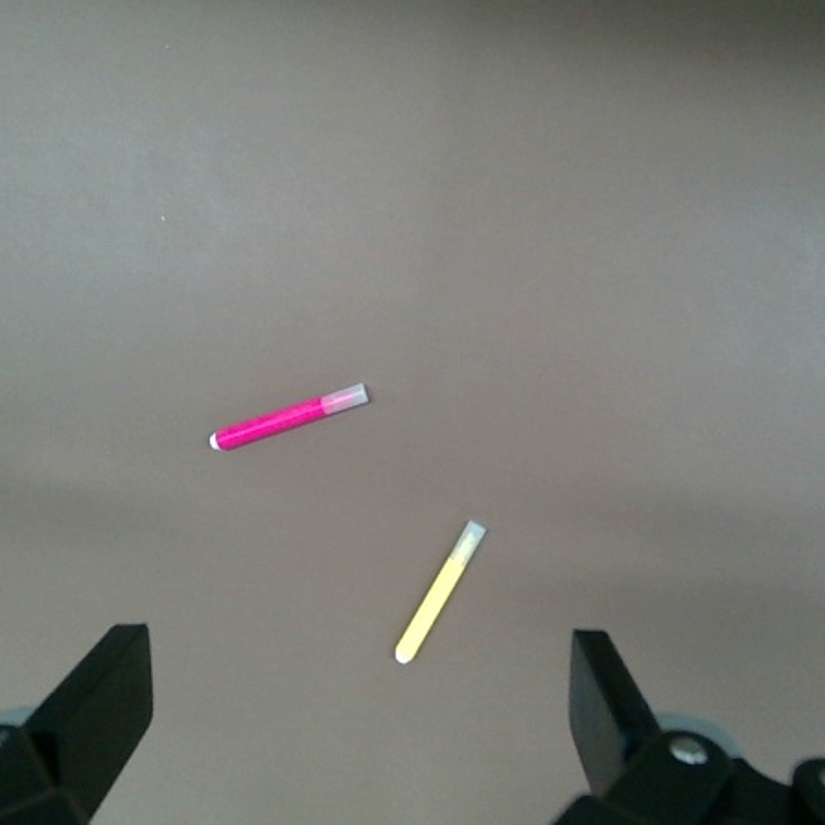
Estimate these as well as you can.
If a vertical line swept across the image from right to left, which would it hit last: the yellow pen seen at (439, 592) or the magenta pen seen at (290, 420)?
the magenta pen

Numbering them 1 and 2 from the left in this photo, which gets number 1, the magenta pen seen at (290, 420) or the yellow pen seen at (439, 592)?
the magenta pen

